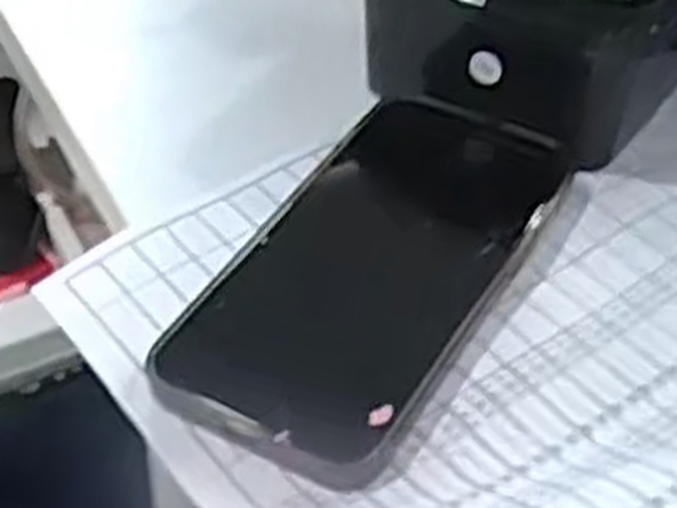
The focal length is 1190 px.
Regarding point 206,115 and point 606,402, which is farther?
point 206,115

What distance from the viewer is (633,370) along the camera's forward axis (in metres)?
0.374

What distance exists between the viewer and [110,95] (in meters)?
0.470

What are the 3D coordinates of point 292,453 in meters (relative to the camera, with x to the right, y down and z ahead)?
(-0.013, 0.056, 0.337)

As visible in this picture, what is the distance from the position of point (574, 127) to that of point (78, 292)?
18.1cm

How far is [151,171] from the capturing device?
17.17 inches

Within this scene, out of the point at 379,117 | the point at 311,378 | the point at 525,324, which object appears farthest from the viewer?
the point at 379,117

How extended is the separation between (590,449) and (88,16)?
11.74 inches

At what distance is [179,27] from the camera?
20.55 inches

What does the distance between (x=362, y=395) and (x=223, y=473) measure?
0.045 meters

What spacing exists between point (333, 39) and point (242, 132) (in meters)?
0.079

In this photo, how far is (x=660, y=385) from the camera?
0.369 meters

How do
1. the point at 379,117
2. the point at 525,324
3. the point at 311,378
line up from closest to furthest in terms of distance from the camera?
the point at 311,378 < the point at 525,324 < the point at 379,117

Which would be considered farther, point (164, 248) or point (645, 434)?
point (164, 248)

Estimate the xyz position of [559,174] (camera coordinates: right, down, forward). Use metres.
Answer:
(0.078, -0.028, 0.421)

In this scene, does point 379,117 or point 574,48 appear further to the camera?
point 379,117

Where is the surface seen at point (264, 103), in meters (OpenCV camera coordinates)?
(-0.030, -0.060, 0.476)

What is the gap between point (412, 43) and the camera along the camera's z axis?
18.19 inches

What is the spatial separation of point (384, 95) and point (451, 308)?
0.412ft

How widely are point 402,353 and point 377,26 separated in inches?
6.22

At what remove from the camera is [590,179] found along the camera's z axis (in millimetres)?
436

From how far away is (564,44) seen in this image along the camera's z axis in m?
0.412

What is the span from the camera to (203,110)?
47.1 centimetres
